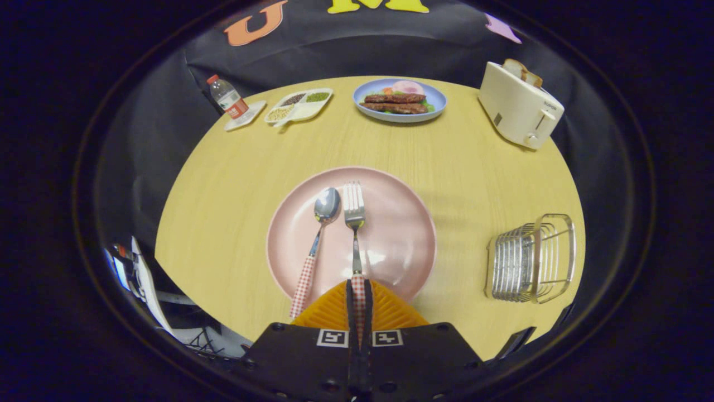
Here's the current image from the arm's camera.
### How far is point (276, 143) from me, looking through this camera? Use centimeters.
32.3 centimeters

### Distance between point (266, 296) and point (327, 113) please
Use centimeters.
41.7 centimeters

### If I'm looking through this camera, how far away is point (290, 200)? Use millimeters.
226 millimeters

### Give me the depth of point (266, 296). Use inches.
7.6 inches

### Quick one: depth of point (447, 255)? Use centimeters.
19.5 centimeters

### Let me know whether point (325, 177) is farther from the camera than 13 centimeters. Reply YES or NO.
YES

